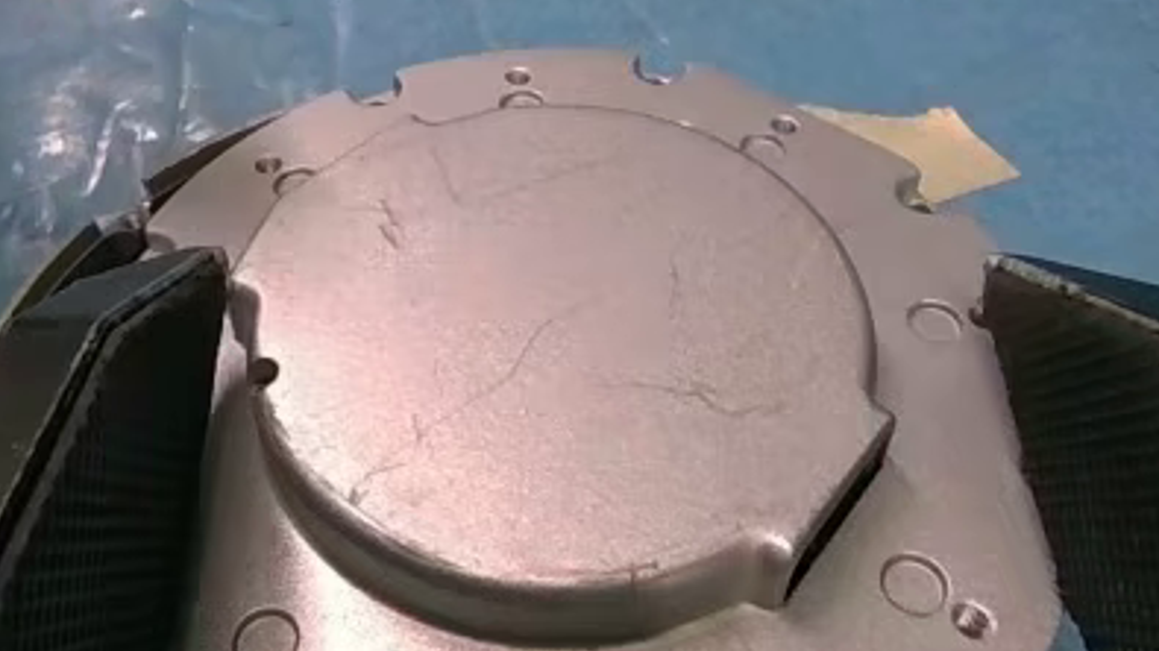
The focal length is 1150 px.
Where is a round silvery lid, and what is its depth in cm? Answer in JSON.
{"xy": [629, 561], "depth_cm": 7.8}
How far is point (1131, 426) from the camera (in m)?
0.078
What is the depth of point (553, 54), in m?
0.128
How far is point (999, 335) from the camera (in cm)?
9.6
